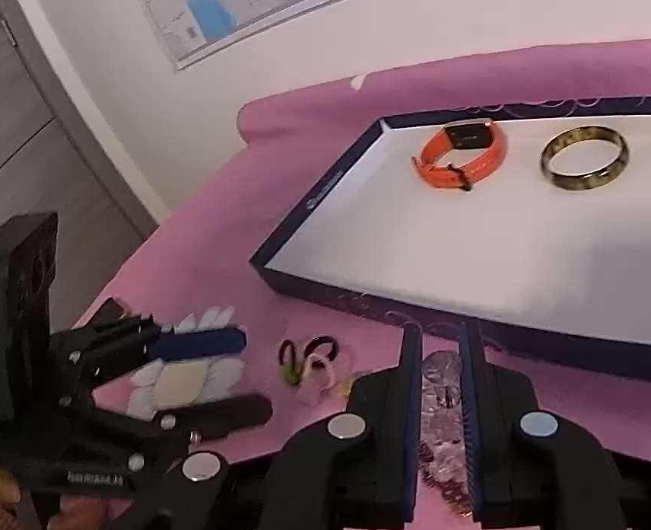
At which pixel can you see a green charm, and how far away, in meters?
(290, 374), 0.286 meters

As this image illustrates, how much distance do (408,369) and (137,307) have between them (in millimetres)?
439

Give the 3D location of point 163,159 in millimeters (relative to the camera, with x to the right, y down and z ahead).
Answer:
(-458, -275, 1220)

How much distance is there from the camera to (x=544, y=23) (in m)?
0.32

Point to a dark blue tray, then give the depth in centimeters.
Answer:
[511, 339], 19.6 centimeters

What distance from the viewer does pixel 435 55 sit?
0.43 metres

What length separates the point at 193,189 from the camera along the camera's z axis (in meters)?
1.22

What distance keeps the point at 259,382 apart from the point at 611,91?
0.34 m

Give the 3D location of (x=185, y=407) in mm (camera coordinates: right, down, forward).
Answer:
(-67, 65, 202)

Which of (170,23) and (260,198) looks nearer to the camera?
(260,198)

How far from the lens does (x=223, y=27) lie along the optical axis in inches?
24.45

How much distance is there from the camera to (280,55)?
58.6 cm

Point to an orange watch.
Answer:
(462, 156)

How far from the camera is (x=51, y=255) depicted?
9.01 inches

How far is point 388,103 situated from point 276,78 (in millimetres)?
225

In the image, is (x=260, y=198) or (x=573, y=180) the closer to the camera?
(x=573, y=180)

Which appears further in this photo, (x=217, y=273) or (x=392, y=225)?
(x=217, y=273)

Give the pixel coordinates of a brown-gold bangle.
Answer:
(585, 160)

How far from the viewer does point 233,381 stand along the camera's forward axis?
1.020ft

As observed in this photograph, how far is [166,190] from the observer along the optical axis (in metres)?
1.44

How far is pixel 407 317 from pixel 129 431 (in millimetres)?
152

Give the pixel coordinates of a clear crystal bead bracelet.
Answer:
(442, 392)
